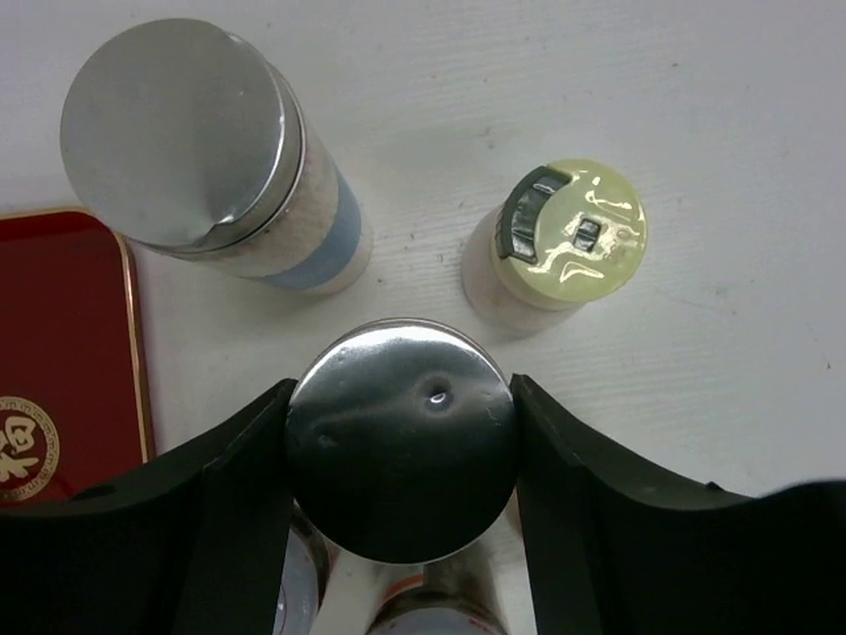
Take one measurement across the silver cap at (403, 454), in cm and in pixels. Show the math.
Real span ≈ 5.8 cm
Edge pixels: (392, 321), (412, 561)
Span in pixels = √((412 - 392)² + (561 - 321)²) = 241 px
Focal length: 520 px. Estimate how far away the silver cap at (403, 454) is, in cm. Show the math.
Depth = focal length · real span / span in pixels = 520 · 5.8 / 241 = 12.5 cm
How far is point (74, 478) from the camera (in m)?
0.271
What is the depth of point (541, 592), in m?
0.103
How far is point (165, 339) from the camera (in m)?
0.274
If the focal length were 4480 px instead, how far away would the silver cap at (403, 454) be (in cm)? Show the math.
Depth = focal length · real span / span in pixels = 4480 · 5.8 / 241 = 107.8 cm
